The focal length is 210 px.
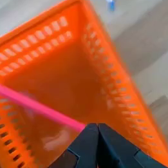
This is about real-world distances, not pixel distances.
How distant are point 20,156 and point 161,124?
0.142 meters

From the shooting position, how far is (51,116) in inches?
7.54

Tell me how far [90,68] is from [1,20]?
104mm

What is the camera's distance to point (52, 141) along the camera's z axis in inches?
8.20

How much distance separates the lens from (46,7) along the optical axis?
0.708 ft

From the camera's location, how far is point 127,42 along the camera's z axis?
0.701 feet

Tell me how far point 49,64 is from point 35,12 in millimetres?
55

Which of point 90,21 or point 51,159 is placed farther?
point 51,159

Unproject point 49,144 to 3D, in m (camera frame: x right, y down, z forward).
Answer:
(-0.035, 0.062, 0.208)

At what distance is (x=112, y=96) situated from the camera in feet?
0.680

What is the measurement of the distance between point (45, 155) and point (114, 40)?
13.7cm

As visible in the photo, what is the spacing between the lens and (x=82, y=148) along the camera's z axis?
0.074 meters

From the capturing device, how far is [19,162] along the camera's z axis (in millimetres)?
182

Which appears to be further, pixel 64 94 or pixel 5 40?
pixel 64 94

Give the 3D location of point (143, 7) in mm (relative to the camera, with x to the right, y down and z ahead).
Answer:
(60, -77, 215)

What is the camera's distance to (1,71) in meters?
0.201

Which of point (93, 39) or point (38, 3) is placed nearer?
point (93, 39)
